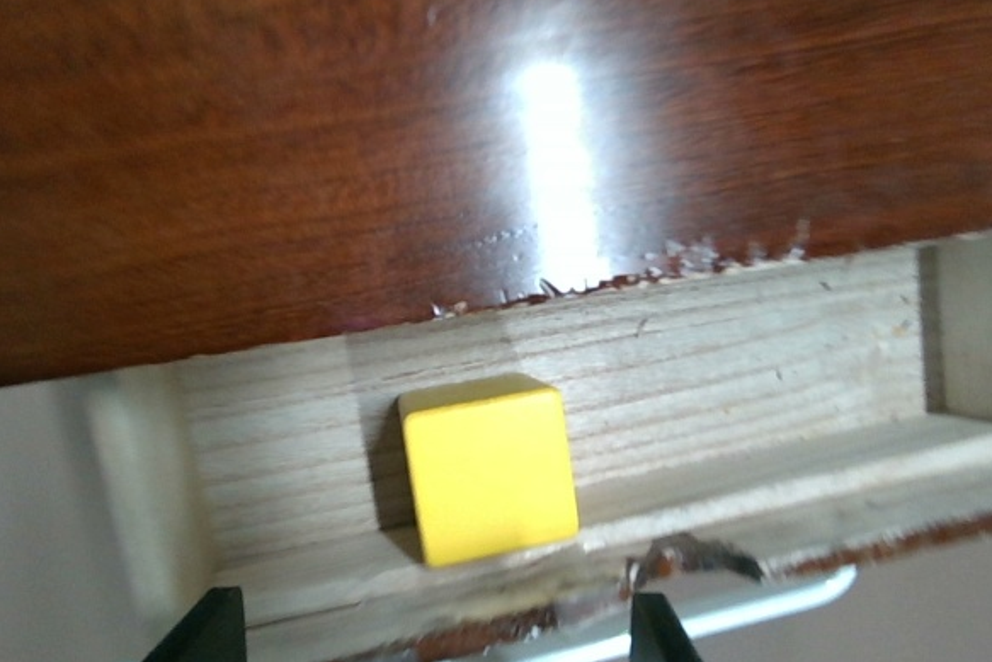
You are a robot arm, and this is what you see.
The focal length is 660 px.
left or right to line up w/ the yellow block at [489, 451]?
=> To center on the yellow block at [489, 451], the arm must translate right.
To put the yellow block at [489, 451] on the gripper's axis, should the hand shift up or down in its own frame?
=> For pointing at the yellow block at [489, 451], the required vertical shift in the gripper's own frame is up.
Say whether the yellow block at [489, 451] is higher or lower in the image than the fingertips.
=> In the image, the yellow block at [489, 451] appears higher than the fingertips.
